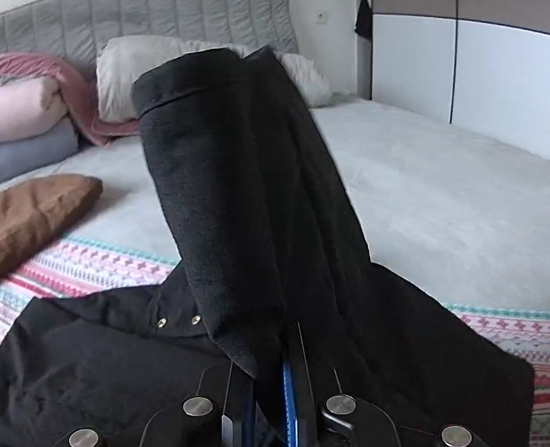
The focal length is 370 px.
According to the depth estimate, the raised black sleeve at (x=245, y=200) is 9.4 centimeters from the camera.
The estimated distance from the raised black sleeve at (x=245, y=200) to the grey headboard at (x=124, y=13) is 165.2 centimeters.
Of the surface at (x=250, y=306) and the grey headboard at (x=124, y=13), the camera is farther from the grey headboard at (x=124, y=13).
